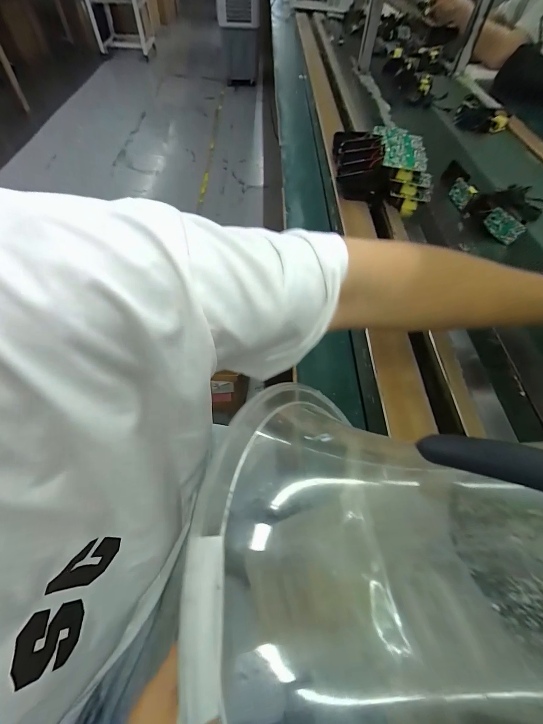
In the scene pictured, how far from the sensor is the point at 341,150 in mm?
559

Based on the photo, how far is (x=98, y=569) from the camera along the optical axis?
260 mm

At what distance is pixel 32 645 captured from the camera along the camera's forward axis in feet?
0.664

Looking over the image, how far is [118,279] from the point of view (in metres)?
0.148

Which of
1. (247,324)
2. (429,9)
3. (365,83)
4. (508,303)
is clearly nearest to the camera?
(247,324)

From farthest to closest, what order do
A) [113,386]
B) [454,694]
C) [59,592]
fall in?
[59,592] → [113,386] → [454,694]

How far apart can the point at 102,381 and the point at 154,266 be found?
0.221ft

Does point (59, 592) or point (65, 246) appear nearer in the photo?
point (65, 246)

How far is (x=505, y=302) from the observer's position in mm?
267

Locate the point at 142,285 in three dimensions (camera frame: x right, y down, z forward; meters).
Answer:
(-0.066, -0.039, 0.156)

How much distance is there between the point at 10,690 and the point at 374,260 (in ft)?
1.238

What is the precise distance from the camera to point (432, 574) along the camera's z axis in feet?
0.316

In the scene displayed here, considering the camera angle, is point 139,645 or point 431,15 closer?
point 139,645

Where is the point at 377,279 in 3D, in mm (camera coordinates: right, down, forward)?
(87, -68, 251)

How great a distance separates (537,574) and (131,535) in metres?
0.294

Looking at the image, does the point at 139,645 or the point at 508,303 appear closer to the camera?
the point at 508,303

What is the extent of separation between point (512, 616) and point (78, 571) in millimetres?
283

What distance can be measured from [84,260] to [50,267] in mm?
14

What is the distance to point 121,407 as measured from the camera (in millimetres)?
186

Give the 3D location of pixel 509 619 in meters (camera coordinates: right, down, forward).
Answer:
(0.060, 0.065, 0.076)

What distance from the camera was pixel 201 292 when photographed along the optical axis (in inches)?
6.98

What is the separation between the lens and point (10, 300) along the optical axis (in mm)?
123

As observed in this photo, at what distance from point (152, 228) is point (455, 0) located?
1.958 metres
